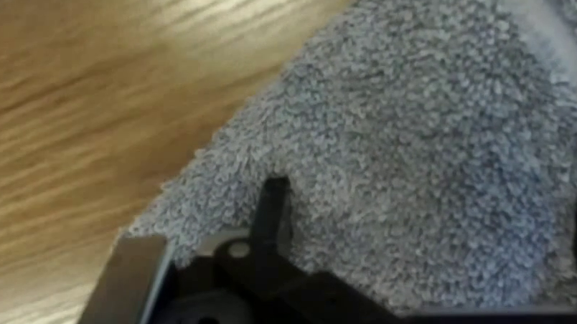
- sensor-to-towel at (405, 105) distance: 0.147m.
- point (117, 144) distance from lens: 0.175m.
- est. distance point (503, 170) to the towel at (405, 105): 0.033m.
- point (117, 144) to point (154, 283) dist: 0.079m.
